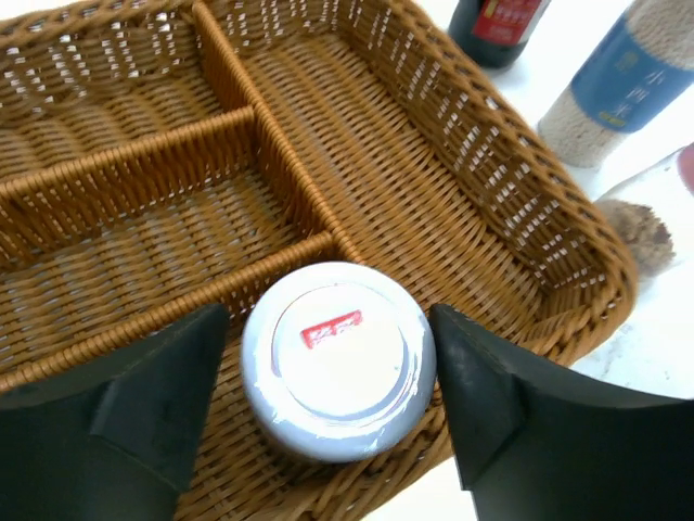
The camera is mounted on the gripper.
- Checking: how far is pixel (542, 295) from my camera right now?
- That's 25.3 centimetres.
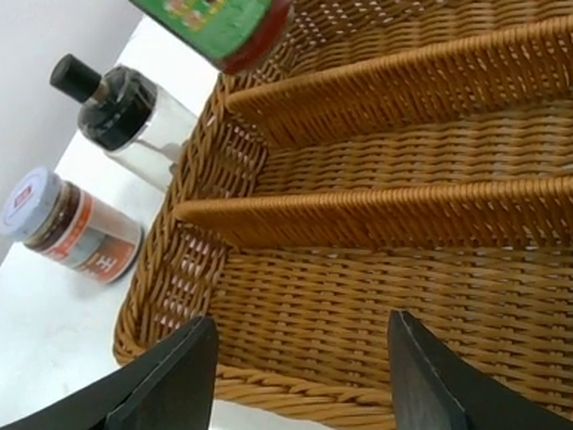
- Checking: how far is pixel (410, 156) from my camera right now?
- That's 34.6 centimetres.
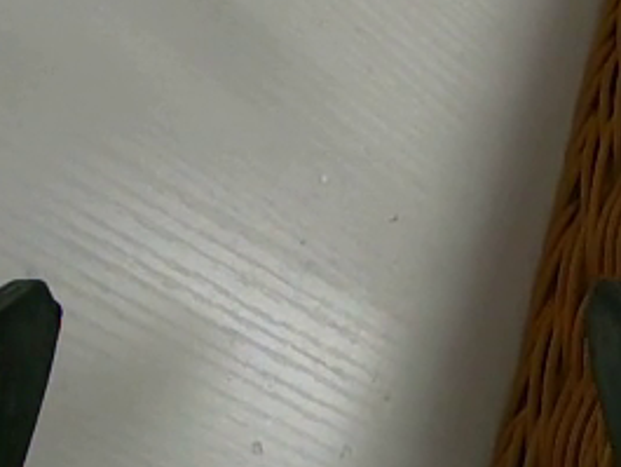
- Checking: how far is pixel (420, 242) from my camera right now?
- That's 24.6 centimetres.
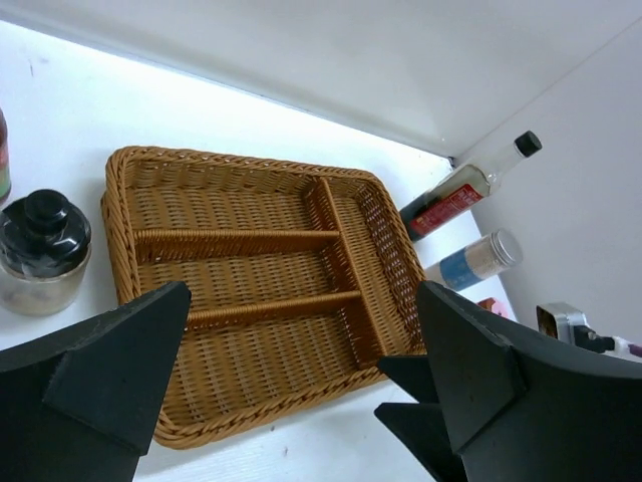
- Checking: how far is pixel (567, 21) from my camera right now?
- That's 65.5 centimetres.
